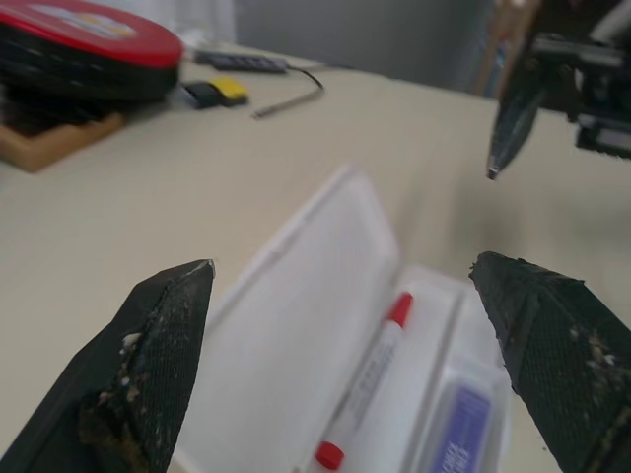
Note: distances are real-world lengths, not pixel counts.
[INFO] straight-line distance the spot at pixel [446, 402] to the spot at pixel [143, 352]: 8.2 inches
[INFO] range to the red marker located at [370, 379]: 9.0 inches
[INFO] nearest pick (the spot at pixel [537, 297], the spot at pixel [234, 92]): The spot at pixel [537, 297]
